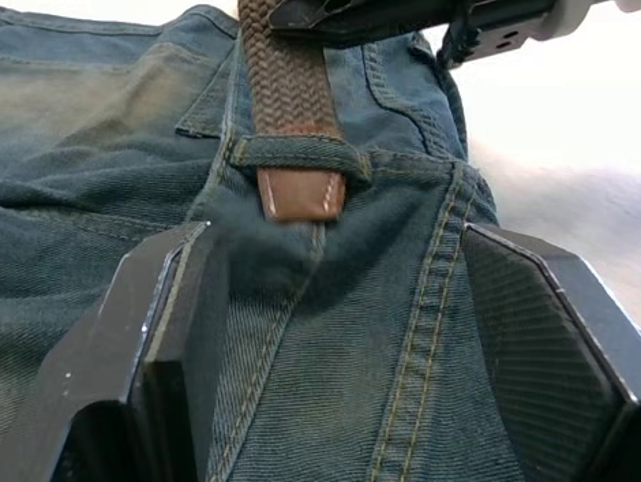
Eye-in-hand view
Along the viewing direction, how far away is pixel column 634, row 247 (centimetres)? Format: JSON
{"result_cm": 22.9}

Work out which of pixel column 55, row 70 and pixel column 607, row 365 is closer to the camera. Format: JSON
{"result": "pixel column 607, row 365"}

In terms of distance from the camera, does pixel column 190, row 195 exceed pixel column 446, row 249? Format: JSON
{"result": true}

What margin of depth does pixel column 509, row 47 have over pixel column 322, row 413 (centimetres)? Format: JSON
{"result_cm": 8.0}

